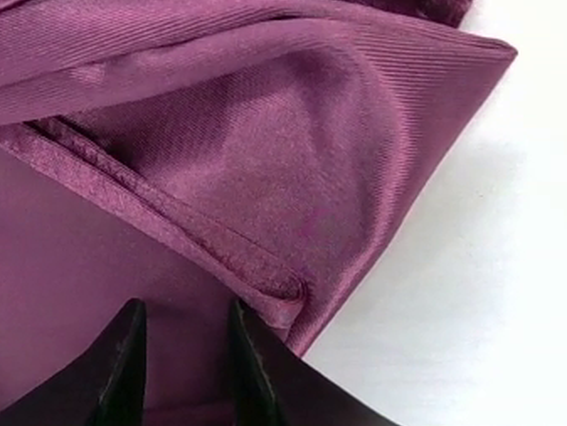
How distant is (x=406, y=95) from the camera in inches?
4.64

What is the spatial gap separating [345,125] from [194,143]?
3.1 centimetres

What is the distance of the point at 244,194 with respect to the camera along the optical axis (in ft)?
0.439

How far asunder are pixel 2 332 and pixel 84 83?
71mm

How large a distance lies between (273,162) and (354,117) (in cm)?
1.8

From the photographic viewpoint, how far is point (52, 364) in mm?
159

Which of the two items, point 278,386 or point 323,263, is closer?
point 278,386

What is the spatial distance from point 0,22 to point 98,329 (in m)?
0.071

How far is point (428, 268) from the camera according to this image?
0.439ft

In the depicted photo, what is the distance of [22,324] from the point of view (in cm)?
15.6

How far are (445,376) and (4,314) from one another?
0.104 m

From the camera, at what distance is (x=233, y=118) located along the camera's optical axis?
0.427ft

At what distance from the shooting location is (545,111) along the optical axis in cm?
12.0

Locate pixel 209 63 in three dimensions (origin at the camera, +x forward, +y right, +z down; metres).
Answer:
(0.122, -0.014, -0.028)

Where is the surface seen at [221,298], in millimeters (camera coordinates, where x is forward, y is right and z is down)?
(143, -14, 19)

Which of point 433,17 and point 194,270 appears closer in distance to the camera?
point 433,17

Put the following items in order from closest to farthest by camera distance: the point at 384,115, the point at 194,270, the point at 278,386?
the point at 278,386
the point at 384,115
the point at 194,270

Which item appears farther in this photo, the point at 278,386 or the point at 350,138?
the point at 350,138

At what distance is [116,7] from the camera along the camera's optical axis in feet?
0.399

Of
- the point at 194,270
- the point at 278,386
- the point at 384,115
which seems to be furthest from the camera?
the point at 194,270

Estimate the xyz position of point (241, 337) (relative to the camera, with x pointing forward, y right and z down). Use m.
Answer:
(0.124, -0.008, 0.024)

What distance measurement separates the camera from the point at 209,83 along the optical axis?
129 mm
